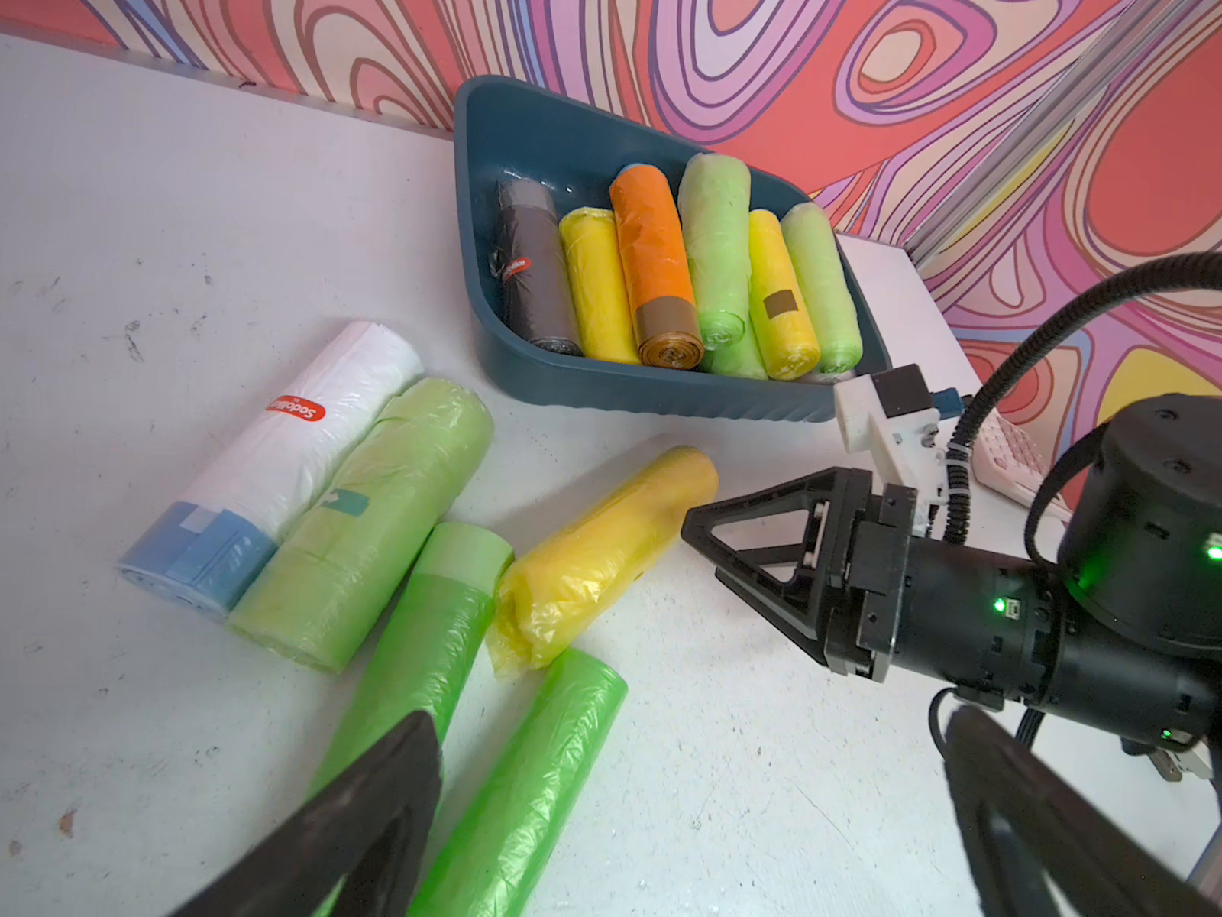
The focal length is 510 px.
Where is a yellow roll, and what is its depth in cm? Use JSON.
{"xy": [579, 571], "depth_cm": 26.0}
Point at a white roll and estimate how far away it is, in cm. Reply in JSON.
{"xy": [197, 558], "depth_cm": 19.9}
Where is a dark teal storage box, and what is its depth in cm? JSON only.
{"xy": [523, 131], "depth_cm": 40.7}
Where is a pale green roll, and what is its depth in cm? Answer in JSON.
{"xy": [309, 609], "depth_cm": 20.4}
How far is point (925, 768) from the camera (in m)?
0.36
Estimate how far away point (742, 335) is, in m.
0.39
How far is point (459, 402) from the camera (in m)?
0.27
